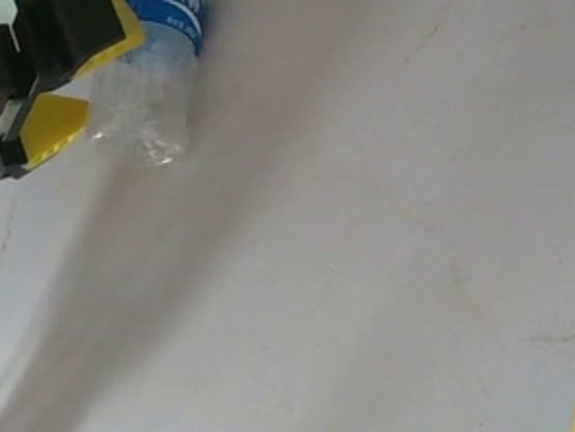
**I'm checking: the spot at (179, 165) further than 190 mm from the camera? Reply YES or NO.**
YES.

**How far away does the spot at (281, 134) sit from the point where this was shot? Tell me briefly.**
412 mm.

**Using depth, how far is the spot at (179, 165) from the spot at (372, 219)? Tell me briefly.**
~151 mm

**Is the spot at (76, 217) less than 200 mm out from the lens? Reply YES or NO.**
NO.

**How far does the spot at (246, 47) lie from the point of view of this shot? Tell me briefly.**
451 mm, roughly.

